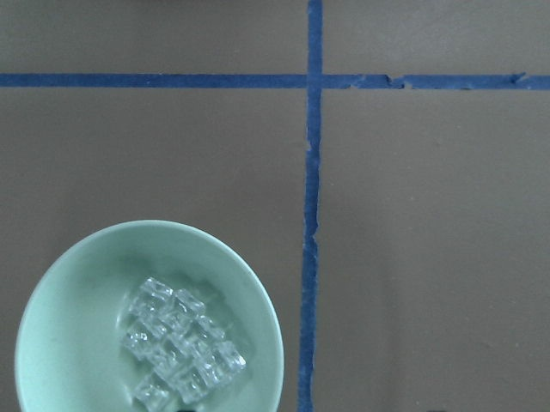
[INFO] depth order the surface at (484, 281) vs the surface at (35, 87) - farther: The surface at (35, 87).
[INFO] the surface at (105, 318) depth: 243mm.
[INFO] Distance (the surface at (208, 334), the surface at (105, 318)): 64mm.
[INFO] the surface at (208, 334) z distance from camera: 244mm.
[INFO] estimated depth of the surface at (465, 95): 258mm.
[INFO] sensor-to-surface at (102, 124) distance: 274mm.
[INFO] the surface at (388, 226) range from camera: 252mm.
